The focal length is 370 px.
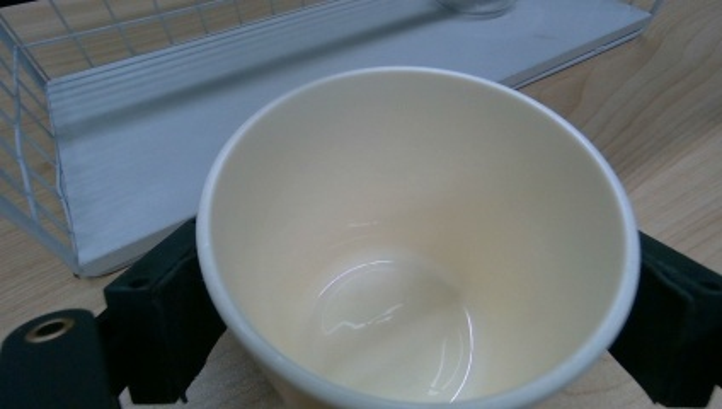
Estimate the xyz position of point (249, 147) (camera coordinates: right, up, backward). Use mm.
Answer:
(-25, 13, -83)

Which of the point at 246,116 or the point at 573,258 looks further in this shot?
the point at 246,116

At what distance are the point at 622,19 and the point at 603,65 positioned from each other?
44mm

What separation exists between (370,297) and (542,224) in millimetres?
65

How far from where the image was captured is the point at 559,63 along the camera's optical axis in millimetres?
248

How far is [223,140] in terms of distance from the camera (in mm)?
191

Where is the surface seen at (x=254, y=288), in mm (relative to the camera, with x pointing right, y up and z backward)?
(-25, -20, -87)

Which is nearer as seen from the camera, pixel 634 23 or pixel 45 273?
pixel 45 273

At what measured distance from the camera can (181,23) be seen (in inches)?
11.77

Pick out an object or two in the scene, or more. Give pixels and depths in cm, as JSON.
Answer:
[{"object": "cup", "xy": [409, 256], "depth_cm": 14.1}]

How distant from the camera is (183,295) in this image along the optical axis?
0.069 metres

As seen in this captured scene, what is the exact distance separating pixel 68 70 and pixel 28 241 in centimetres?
15.2

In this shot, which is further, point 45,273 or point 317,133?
point 45,273

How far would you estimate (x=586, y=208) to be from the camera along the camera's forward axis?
3.11 inches

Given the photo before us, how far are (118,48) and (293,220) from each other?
0.270 metres

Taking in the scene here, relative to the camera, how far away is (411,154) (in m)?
0.110

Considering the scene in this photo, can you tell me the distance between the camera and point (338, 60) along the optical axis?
0.774 ft

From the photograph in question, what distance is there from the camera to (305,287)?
122mm
